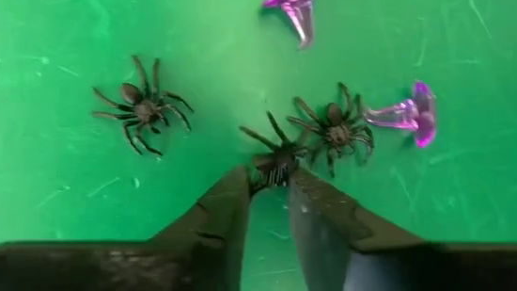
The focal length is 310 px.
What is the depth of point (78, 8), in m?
0.088
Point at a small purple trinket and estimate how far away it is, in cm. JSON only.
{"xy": [410, 115], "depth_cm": 9.9}
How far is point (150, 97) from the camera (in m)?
0.089
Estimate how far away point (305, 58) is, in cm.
9.6
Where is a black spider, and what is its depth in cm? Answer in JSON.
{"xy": [147, 105], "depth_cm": 8.9}
